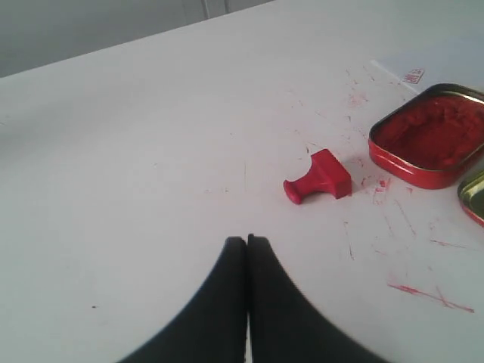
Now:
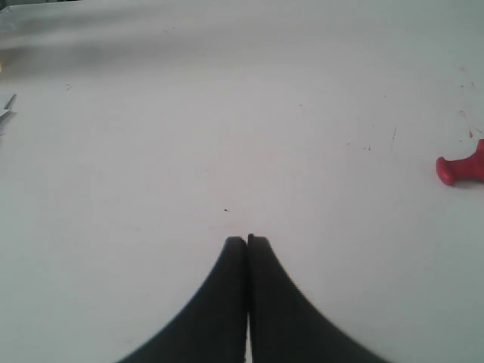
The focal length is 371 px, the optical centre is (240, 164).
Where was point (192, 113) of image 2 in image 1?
[44, 204]
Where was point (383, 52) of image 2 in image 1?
[224, 90]
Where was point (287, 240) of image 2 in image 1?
[163, 313]
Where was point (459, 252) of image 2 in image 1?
[316, 266]
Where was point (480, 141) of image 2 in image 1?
[312, 156]
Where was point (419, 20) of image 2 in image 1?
[249, 53]
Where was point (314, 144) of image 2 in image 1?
[176, 199]
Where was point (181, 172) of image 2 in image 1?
[39, 278]
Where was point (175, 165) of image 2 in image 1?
[31, 271]
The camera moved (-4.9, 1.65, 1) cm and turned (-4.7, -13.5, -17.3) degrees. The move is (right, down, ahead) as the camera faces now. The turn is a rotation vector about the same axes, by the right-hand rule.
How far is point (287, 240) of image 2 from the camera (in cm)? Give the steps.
Match in image 1: (163, 313)
Lens distortion: small
Corrected for the turn = (163, 313) rotated by (4.7, 13.5, 17.3) degrees = (217, 260)
Parallax in x = 217 − 287 = -70 px
Pixels from centre = 217 − 240 = -23 px
Depth = (focal length × move right − pixels from centre × move ahead) / parallax = (371 × (-4.9) − (-23) × 1) / (-70) = (-1817.9 − (-23)) / (-70) = -1794.9 / (-70) = 25.6 cm
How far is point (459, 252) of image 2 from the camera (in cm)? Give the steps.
Match in image 1: (316, 266)
Lens distortion: small
Corrected for the turn = (316, 266) rotated by (4.7, 13.5, 17.3) degrees = (377, 272)
Parallax in x = 377 − 459 = -82 px
Pixels from centre = 377 − 240 = 137 px
Depth = (focal length × move right − pixels from centre × move ahead) / parallax = (371 × (-4.9) − 137 × 1) / (-82) = (-1817.9 − 137) / (-82) = -1954.9 / (-82) = 23.8 cm
